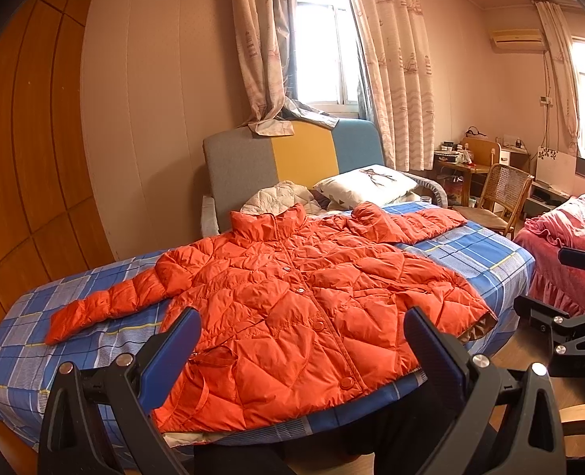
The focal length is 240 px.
If I'm looking through this camera, how far away is pixel column 319, row 120? Answer in cm. 137 cm.
Now determine: pixel column 248, row 292 or pixel column 192, row 329, which is farther from the camera? Pixel column 248, row 292.
Give the 3D distance separating pixel column 171, row 304 and pixel column 101, row 179. Answer in cm. 153 cm.
Work out how far pixel column 171, row 304 is from the camera's viewpoint. Answer in cm. 42 cm.
What's the camera's distance to pixel column 288, row 168? Answer in cm. 134 cm.
Please report how much more distance separates the camera from pixel column 101, row 179 than from pixel column 350, row 385. Answer in cm. 107 cm.
Can you estimate how far pixel column 350, row 385 is from pixel column 288, row 168? Answer in cm. 124 cm.
